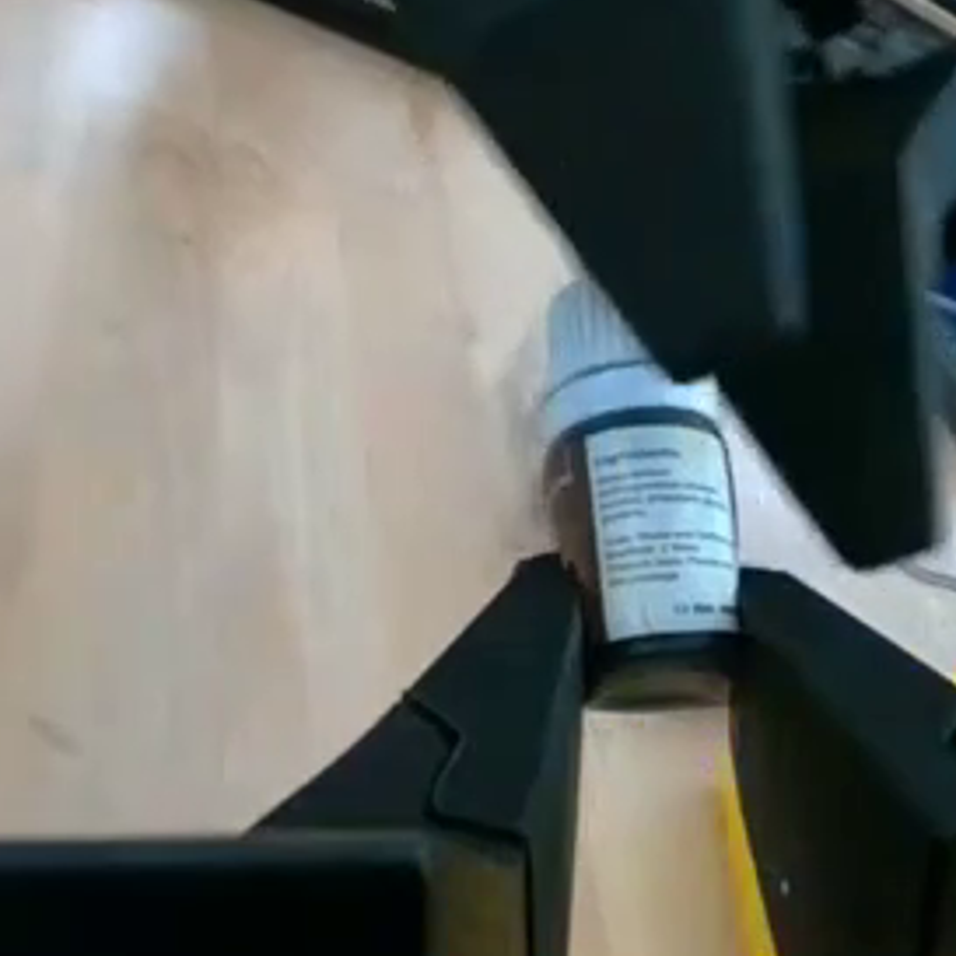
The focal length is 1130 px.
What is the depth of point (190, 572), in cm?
28.2
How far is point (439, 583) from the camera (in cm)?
32.6
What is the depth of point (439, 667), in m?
0.080
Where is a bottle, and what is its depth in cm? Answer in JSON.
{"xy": [639, 478], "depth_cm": 9.7}
